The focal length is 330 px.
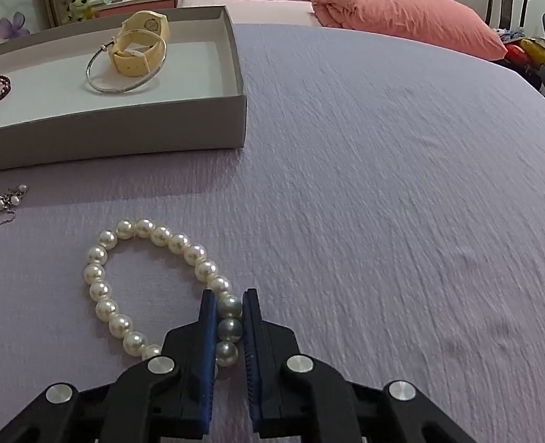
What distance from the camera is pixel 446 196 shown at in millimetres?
184

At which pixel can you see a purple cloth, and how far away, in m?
(392, 165), 0.196 m

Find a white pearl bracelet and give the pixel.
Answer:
[123,270]

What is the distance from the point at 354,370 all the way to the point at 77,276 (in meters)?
0.12

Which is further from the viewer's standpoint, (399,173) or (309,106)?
(309,106)

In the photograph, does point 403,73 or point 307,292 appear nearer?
point 307,292

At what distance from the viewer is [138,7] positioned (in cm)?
143.3

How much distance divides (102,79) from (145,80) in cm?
4.9

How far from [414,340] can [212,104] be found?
0.481 feet

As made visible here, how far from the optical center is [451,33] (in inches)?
36.56

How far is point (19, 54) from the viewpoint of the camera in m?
0.26

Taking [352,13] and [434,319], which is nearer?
[434,319]

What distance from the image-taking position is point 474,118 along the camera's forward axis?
258 mm

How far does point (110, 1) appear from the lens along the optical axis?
4.535 ft

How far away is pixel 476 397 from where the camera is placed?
0.11 m

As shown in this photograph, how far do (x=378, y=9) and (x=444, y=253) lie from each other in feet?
3.50

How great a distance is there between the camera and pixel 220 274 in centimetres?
13.8

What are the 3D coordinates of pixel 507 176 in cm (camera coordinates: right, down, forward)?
(18.4, -3.3, 20.9)

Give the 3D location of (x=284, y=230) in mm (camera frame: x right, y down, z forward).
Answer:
(5, 4, 156)
